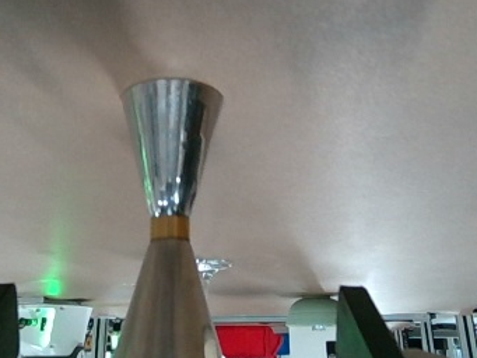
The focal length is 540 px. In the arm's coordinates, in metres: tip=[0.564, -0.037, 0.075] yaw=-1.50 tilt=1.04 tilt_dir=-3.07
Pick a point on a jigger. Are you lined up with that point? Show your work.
Jigger: at (165, 316)
Where the gripper would land if lowered straight down: (177, 317)
Gap right in the picture ~ -0.004 m
Gap up in the picture ~ -0.007 m
Picture right, in the arm's axes = (cos(yaw), sin(yaw)) = (cos(-1.50), sin(-1.50)) = (0.071, -0.997)
Picture up, in the arm's axes = (-sin(yaw), cos(yaw)) = (0.997, 0.071)
Move = gap right * picture right + gap up * picture up = -0.004 * (0.071, -0.997) + (-0.007) * (0.997, 0.071) = (-0.007, 0.003) m
Target = tip + move = (0.564, -0.037) + (-0.007, 0.003) = (0.557, -0.034) m
Distance to move = sqrt((-0.007)**2 + 0.003**2) = 0.008 m
Lined up (within 0.02 m)? 0.008 < 0.02, so yes
